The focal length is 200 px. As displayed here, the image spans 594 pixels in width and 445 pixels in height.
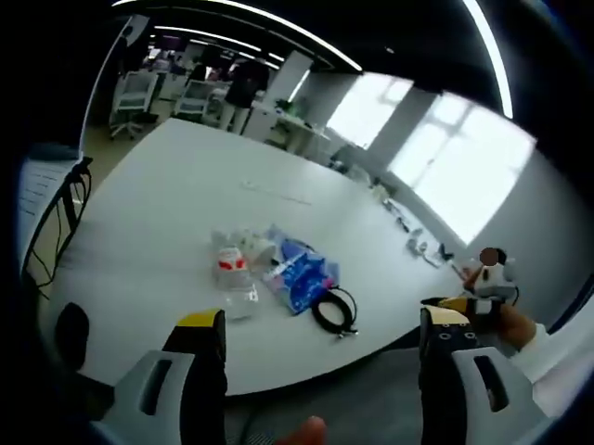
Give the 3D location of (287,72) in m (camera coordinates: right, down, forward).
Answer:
(-0.798, -4.286, 4.111)

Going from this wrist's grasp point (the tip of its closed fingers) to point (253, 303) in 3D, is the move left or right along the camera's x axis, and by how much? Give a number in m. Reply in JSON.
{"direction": "left", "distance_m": 0.103}

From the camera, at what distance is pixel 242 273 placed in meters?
0.307

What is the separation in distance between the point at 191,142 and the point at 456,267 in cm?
209.1

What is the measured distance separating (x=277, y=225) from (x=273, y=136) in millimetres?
3934

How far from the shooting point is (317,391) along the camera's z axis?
251 mm

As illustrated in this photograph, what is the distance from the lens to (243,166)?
0.729 meters

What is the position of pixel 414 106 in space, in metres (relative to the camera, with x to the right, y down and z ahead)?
(1.646, -2.066, 2.541)

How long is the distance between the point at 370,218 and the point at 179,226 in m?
0.933

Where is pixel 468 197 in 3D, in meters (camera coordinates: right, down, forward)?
(1.941, -0.399, 1.953)

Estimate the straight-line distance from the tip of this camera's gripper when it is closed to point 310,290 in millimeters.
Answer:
294

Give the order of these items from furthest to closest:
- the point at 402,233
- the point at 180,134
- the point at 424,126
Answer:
the point at 424,126
the point at 402,233
the point at 180,134

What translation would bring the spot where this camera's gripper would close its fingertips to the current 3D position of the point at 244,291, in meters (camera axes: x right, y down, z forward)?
(-0.113, 0.050, 0.167)

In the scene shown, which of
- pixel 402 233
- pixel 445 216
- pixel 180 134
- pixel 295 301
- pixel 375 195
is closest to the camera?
pixel 295 301

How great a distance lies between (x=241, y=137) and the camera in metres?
1.001

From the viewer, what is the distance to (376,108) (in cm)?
318.7

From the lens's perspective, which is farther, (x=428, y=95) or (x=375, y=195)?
(x=428, y=95)

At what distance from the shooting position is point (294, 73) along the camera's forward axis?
4199 millimetres

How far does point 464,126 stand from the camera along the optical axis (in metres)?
1.928

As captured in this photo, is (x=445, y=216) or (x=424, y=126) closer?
(x=445, y=216)

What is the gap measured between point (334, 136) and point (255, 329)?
420.5 cm

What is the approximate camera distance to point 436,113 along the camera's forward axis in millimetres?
2255

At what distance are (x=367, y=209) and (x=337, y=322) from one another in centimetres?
85.0

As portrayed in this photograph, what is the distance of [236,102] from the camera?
2042 mm

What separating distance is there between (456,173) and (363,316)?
8.469ft

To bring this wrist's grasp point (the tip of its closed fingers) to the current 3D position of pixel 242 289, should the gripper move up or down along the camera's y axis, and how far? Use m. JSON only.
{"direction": "down", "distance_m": 0.046}

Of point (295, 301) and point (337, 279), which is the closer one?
point (295, 301)
